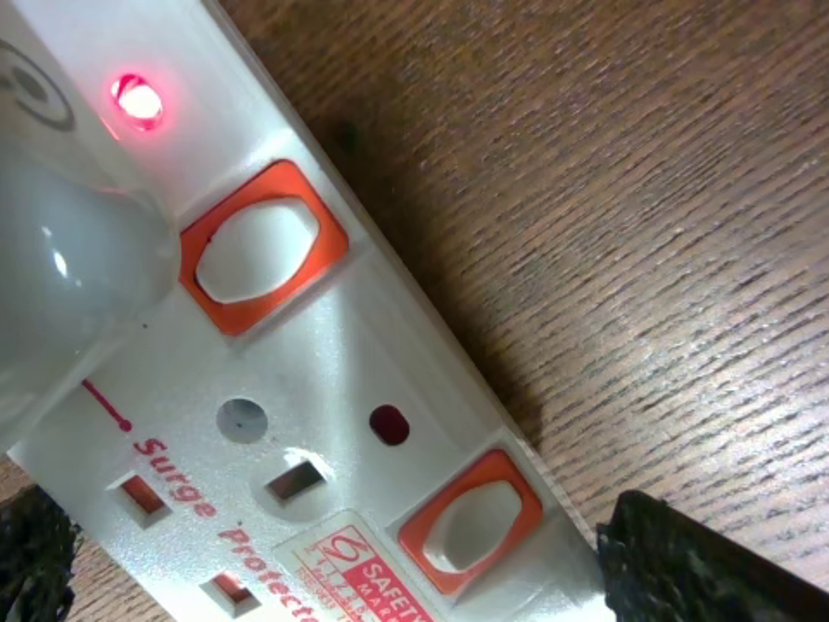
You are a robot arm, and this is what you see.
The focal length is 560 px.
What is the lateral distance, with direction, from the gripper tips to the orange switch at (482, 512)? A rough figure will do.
0.02 meters right
